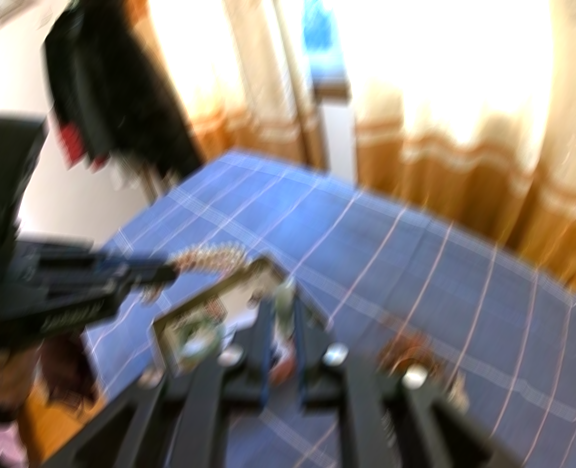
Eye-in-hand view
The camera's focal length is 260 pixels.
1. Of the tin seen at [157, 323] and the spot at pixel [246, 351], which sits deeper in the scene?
the tin seen at [157, 323]
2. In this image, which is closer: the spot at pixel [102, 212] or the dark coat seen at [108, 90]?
the dark coat seen at [108, 90]
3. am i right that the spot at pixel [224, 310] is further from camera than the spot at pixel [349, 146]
nope
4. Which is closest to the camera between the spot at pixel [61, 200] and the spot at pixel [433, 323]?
the spot at pixel [433, 323]
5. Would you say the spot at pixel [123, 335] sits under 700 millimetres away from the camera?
yep
